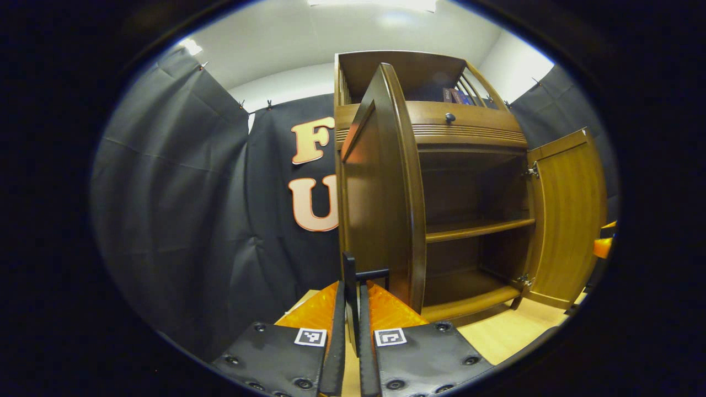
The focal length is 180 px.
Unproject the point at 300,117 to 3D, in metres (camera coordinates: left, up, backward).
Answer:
(0.336, 0.619, -0.993)

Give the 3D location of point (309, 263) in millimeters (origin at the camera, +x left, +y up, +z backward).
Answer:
(245, -409, -945)

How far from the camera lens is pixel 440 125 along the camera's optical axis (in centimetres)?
35.9

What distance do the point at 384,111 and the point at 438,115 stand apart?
319 mm

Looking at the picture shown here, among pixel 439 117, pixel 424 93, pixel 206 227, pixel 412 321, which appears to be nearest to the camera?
pixel 412 321

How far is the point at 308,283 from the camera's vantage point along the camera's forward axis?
948mm

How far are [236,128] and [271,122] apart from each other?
0.261 m

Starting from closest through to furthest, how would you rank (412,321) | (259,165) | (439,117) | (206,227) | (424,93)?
(412,321) → (439,117) → (206,227) → (424,93) → (259,165)

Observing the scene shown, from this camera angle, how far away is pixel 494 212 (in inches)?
21.35

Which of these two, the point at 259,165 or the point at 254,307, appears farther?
the point at 259,165

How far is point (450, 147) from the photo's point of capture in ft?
1.162

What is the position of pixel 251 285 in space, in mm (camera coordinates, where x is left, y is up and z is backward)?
(535, -507, -726)

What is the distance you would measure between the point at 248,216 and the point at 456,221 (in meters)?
1.050

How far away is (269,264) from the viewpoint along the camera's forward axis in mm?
872

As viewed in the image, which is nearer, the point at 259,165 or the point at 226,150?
the point at 226,150

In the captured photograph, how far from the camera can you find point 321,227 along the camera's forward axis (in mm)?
909

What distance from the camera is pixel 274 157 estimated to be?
3.252 feet

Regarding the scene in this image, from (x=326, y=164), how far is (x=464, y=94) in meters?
0.830

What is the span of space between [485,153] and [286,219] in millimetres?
988

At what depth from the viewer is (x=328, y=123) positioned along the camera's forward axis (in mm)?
939

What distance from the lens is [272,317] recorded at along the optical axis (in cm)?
74.1

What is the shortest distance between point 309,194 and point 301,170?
0.167m

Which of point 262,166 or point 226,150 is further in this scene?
point 262,166
